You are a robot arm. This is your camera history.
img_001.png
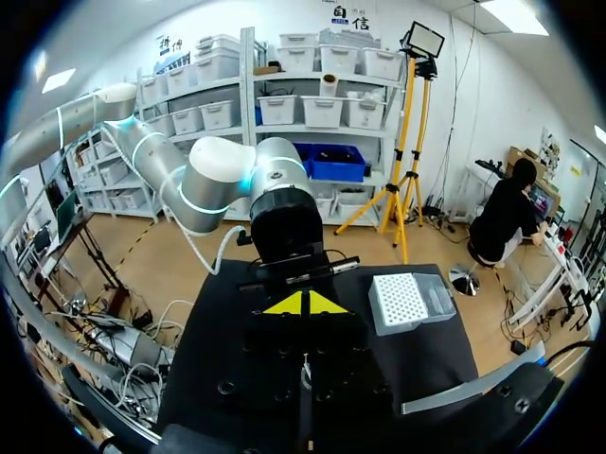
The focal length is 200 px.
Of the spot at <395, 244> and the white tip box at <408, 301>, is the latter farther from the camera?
Nope
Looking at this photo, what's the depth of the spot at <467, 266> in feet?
4.7
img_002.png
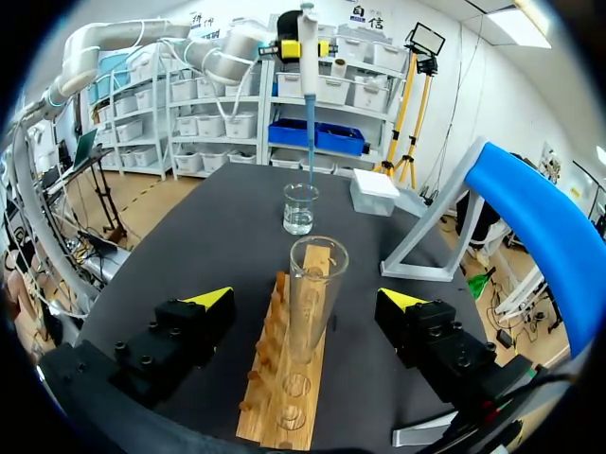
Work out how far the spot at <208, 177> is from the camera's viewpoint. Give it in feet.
1.8
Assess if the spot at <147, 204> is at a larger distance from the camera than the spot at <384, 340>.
Yep
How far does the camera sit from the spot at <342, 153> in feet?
5.4
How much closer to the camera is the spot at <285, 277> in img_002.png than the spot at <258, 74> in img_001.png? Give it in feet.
2.8
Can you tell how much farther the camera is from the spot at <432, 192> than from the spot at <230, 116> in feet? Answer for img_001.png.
2.4
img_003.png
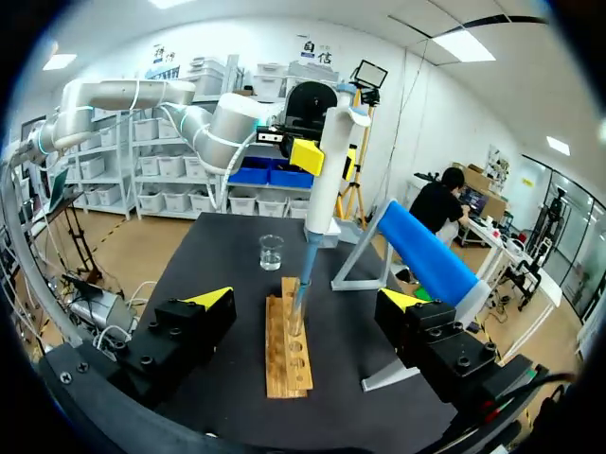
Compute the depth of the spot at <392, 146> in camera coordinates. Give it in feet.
7.8
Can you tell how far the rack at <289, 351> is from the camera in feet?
0.9
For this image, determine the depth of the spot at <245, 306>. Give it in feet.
1.4
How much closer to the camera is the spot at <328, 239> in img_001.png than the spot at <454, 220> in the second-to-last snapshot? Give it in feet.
0.9
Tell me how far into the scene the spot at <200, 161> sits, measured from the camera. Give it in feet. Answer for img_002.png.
6.5
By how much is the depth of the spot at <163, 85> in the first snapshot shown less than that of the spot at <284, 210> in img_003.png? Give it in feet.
3.3
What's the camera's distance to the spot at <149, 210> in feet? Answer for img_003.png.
6.0
